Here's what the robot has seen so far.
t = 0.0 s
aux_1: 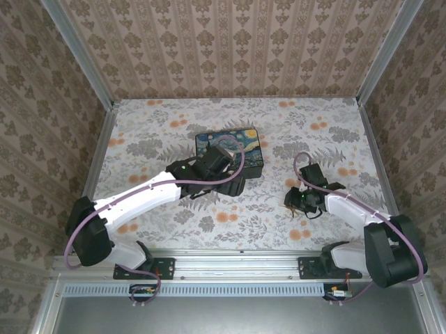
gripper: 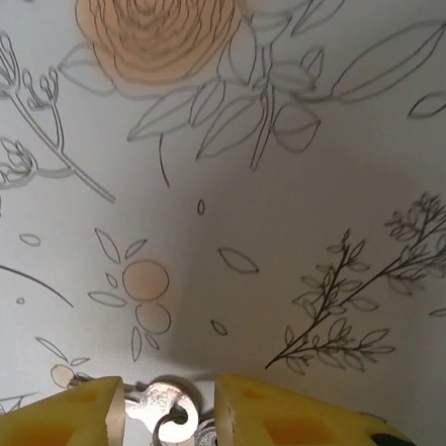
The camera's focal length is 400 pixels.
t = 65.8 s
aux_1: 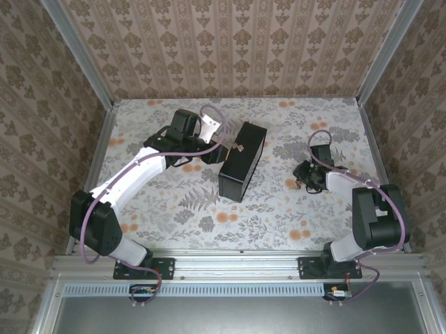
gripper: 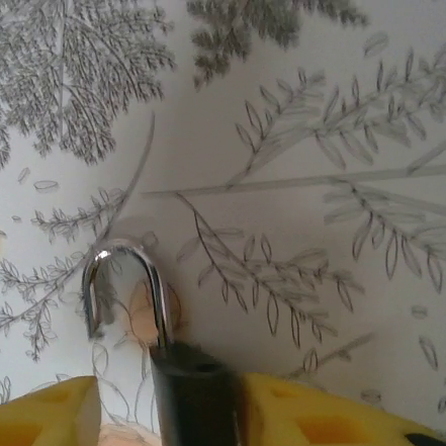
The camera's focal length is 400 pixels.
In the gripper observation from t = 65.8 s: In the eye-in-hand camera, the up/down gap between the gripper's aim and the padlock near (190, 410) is 0.3 centimeters down.
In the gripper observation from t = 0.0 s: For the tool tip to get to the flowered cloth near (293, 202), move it 2.6 centimeters to the right, 4.4 centimeters up and 1.0 centimeters forward.
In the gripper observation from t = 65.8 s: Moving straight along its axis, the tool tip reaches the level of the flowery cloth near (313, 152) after 2.3 centimeters.
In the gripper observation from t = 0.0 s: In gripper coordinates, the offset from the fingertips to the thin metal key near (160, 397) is 0.2 centimeters to the left, 1.1 centimeters down and 0.9 centimeters forward.
